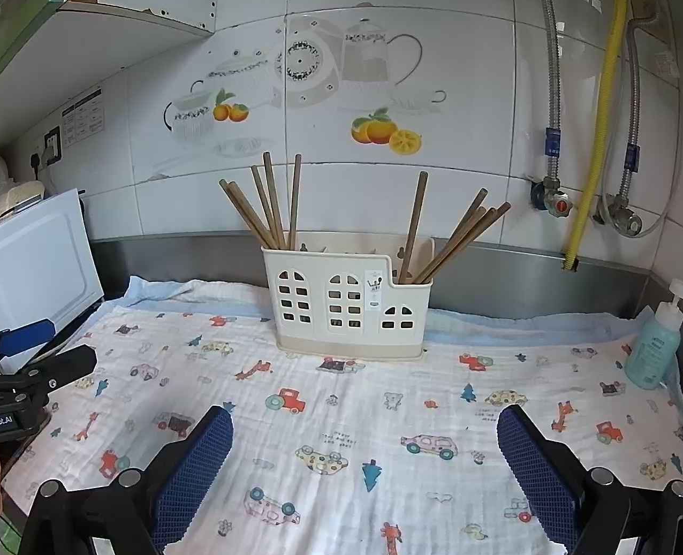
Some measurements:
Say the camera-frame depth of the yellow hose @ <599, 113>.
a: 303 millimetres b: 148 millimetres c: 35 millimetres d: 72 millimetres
a
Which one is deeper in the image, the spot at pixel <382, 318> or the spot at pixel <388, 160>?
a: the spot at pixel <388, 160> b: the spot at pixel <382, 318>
a
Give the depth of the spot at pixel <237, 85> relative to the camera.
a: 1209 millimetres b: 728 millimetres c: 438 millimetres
c
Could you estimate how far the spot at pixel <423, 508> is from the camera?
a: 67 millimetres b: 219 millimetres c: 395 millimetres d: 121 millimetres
b
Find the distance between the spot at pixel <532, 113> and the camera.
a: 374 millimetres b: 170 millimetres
a
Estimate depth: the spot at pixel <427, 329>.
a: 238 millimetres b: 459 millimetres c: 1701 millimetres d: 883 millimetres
b
